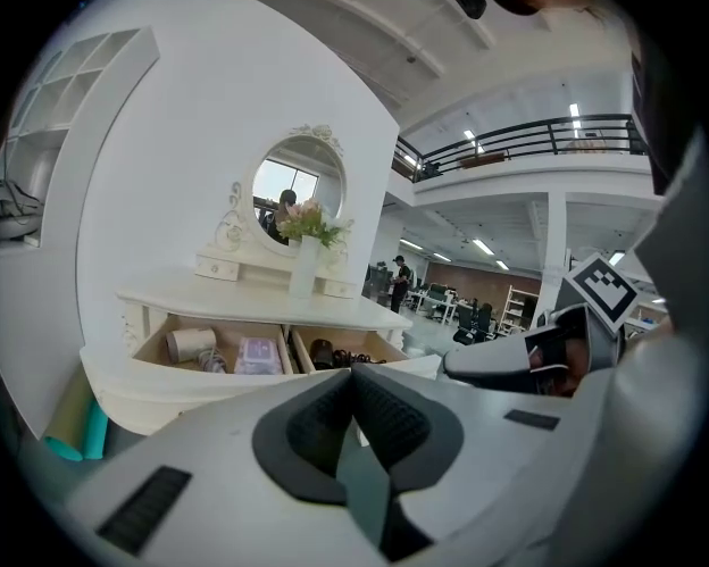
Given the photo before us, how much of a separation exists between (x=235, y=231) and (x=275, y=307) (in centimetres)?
43.8

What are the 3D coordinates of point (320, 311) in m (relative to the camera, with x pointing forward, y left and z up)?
(0.533, 0.106, -0.091)

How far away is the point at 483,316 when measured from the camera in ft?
9.581

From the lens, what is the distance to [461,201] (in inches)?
91.60

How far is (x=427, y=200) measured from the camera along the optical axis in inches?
110.96

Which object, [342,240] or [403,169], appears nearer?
[342,240]

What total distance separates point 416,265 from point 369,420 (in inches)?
223.43

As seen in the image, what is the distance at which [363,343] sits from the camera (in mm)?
656

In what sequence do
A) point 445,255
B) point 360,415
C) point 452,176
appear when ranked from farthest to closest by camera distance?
point 445,255
point 452,176
point 360,415

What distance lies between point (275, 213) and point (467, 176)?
2799 millimetres

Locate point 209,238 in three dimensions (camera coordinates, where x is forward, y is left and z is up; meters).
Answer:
(0.575, 0.608, 0.189)

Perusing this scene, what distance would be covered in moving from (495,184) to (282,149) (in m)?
2.621

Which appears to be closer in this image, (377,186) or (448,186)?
(377,186)

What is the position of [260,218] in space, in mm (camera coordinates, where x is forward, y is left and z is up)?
(682, 421, 291)

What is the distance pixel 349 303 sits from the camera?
734 millimetres

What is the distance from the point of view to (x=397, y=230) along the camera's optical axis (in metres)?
4.496

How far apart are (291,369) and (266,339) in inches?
5.48

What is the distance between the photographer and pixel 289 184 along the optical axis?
2.344 feet

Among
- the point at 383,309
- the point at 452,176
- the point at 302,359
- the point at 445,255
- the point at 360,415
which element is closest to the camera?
the point at 360,415

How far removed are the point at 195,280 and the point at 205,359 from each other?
35.8 cm

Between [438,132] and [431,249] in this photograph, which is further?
[431,249]

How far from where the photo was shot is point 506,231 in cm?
306.8

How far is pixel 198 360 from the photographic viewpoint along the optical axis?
0.271m
